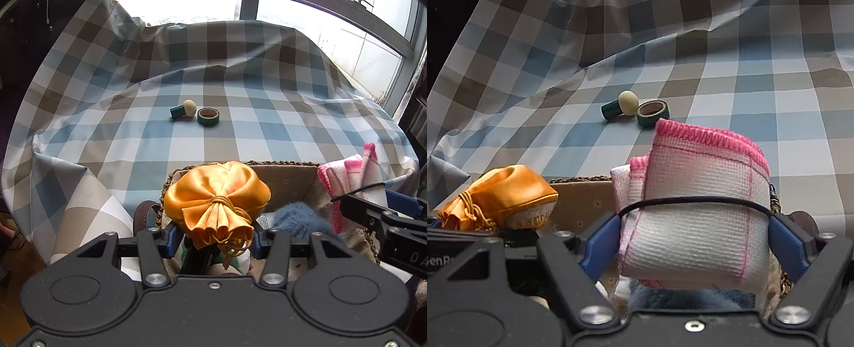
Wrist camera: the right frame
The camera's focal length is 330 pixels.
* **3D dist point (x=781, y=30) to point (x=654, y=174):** 57.3 cm.
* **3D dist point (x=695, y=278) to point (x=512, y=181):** 13.9 cm.
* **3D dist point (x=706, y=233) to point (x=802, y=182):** 25.2 cm.
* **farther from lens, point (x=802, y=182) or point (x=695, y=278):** Point (x=802, y=182).
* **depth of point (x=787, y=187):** 32.7 cm.
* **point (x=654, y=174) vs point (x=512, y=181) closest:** Point (x=654, y=174).
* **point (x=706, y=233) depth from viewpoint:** 12.1 cm.
